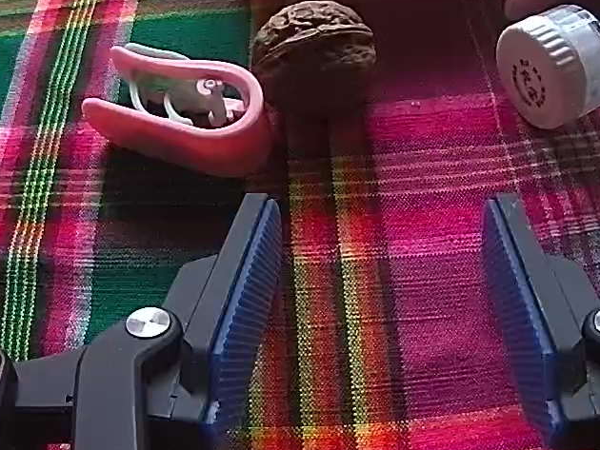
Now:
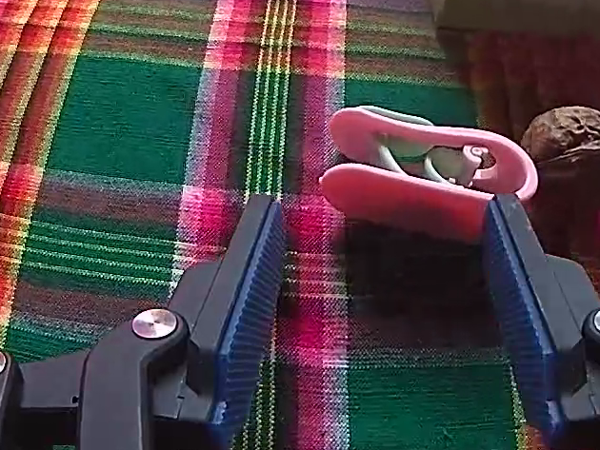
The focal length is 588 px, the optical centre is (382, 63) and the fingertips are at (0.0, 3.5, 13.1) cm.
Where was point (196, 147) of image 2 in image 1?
[11, 96]
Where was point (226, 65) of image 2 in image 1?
[43, 28]
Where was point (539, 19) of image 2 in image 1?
out of view
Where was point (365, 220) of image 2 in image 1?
[114, 143]
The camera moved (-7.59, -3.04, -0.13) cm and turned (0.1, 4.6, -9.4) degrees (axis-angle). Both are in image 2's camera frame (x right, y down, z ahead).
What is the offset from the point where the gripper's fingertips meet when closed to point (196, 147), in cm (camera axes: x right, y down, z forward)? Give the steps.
Same point in image 1: (11, 96)
Lens distortion: too large to triangulate
Depth: about 14.2 cm
Right of the camera: about -4.7 cm
Down from the camera: about 2.1 cm
From the fingertips = (right, down, depth) - fingertips = (-4.7, 2.1, 14.2) - (0.0, 3.5, 13.1) = (-4.7, -1.4, 1.1) cm
Is that point where the fingertips would close? no
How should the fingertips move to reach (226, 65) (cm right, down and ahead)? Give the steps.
Same point in image 1: (43, 28)
Lens distortion: too large to triangulate
Depth: about 15.9 cm
Right of the camera = (x - centre x) * depth / focal length = (226 - 382) * 15.9 / 588 = -4.2 cm
Down from the camera = (y - centre y) * depth / focal length = (65 - 63) * 15.9 / 588 = 0.1 cm
From the fingertips = (right, down, depth) - fingertips = (-4.2, 0.1, 15.9) - (0.0, 3.5, 13.1) = (-4.2, -3.4, 2.8) cm
Is that point where the fingertips would close? no
